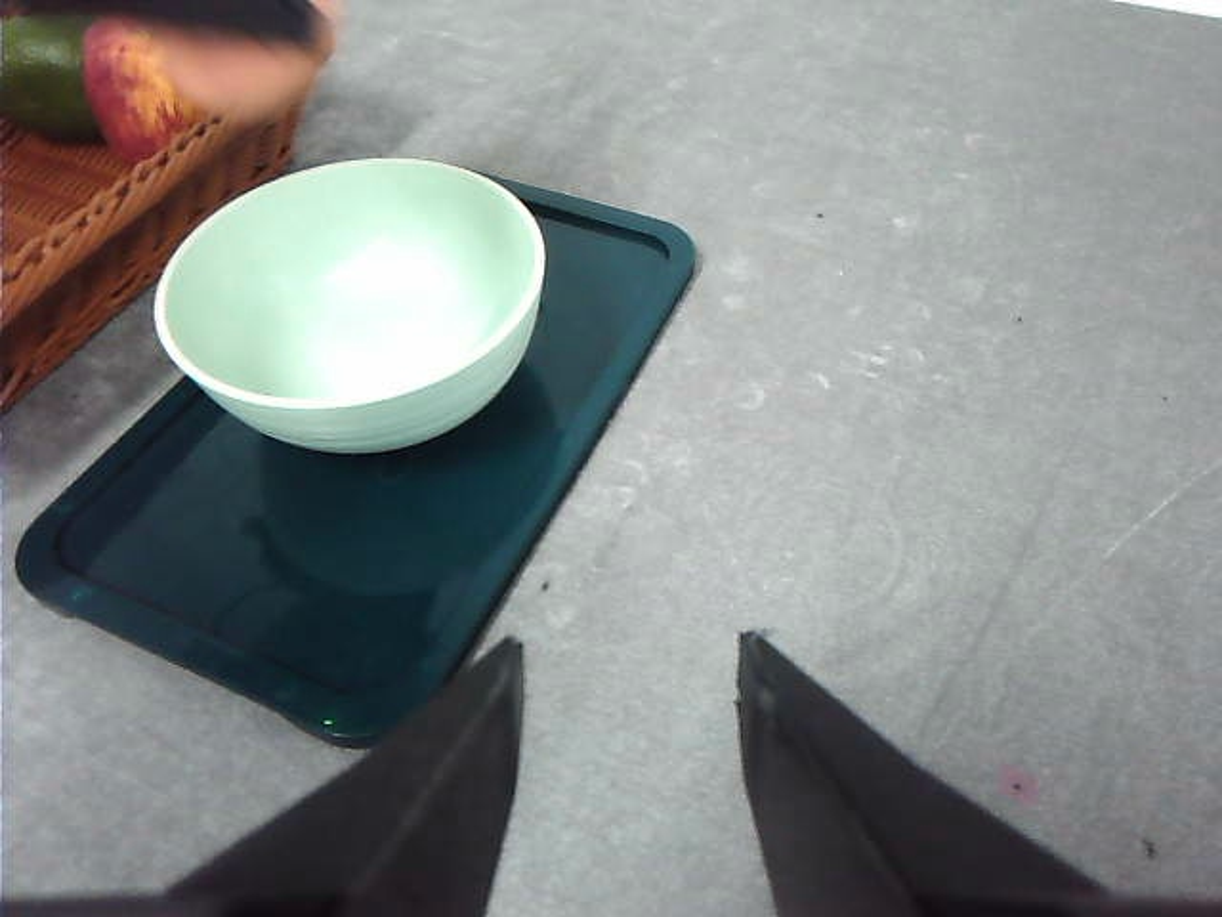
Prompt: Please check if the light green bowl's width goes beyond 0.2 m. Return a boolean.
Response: False

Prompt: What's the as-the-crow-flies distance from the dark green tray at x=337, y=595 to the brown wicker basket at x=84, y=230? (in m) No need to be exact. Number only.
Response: 0.17

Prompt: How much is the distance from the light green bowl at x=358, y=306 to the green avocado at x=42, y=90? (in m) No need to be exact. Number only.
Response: 0.21

